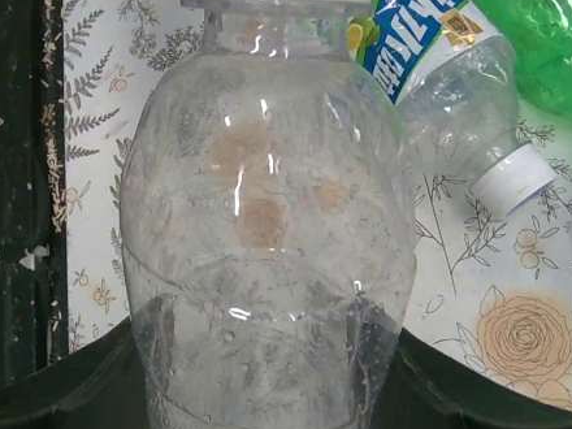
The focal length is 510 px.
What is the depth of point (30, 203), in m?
0.310
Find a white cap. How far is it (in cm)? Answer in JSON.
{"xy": [521, 173], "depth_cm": 20.5}
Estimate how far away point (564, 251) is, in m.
0.241
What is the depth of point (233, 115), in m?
0.079
